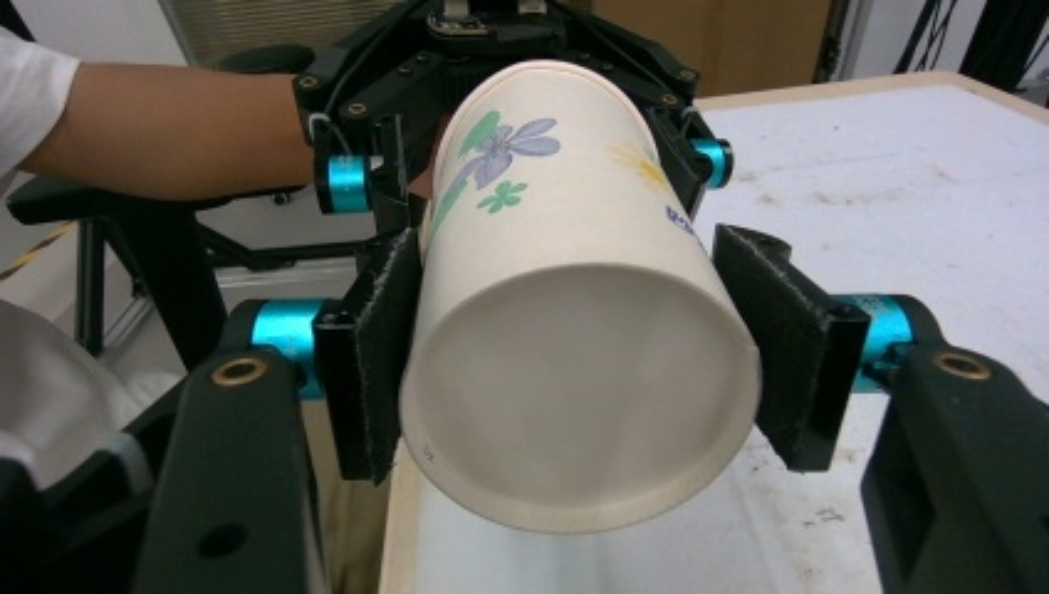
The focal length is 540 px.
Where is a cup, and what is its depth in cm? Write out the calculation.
Position in the image: (585, 372)
Edges: (423, 277), (744, 326)
Span in the image = √((744 - 423)² + (326 - 277)²) = 325 px
True span ≈ 4.8 cm
Depth = focal length × true span / span in the image = 540 × 4.8 / 325 = 8.0 cm
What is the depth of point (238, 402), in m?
0.062
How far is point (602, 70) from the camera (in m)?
0.176
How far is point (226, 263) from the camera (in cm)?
151.3
